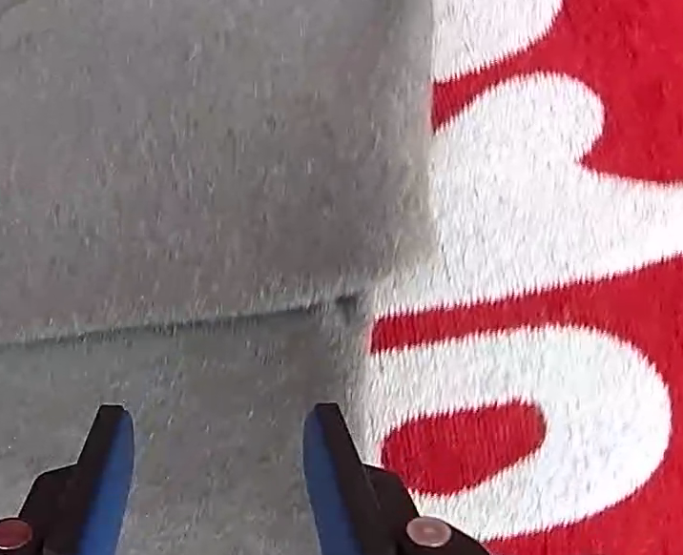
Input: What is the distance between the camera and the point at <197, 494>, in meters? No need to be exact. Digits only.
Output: 0.15
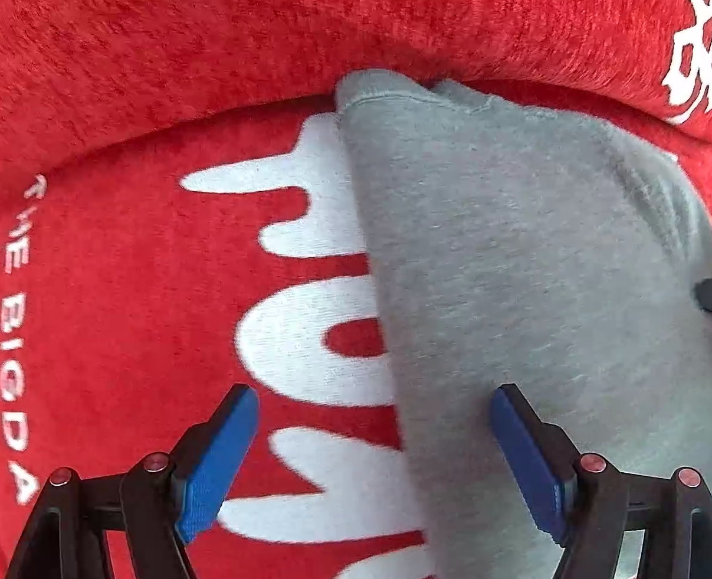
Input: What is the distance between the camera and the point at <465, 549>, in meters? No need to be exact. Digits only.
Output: 0.11
